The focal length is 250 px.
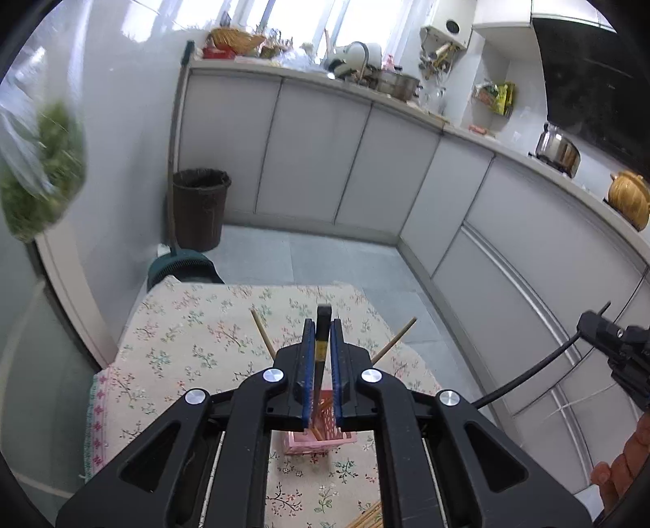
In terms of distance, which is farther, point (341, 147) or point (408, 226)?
point (408, 226)

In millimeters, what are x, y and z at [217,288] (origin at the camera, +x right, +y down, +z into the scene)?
(-222, 47, 485)

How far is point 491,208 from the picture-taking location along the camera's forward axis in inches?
30.96

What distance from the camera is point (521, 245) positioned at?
0.652m

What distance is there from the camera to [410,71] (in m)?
1.252

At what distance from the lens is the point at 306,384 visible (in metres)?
0.079

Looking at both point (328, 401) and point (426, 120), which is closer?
point (328, 401)

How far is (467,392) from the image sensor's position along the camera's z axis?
2.383ft

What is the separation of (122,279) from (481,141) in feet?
4.572

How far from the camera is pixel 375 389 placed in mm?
74

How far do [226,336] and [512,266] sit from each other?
2.876ft

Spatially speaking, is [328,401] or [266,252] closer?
[328,401]

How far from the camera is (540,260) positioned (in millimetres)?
576

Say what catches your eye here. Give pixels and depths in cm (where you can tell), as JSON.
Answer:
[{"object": "pink basket", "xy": [321, 438]}, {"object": "dark bin", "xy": [201, 207], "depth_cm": 83.1}, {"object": "black chopstick", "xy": [323, 321], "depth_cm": 11.9}, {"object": "green stool", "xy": [183, 267], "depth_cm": 76.8}]

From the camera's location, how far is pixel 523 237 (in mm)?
646

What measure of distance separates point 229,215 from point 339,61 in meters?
0.947

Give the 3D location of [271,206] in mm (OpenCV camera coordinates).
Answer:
(-258, -290, 1168)

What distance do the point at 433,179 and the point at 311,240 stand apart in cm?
70.6
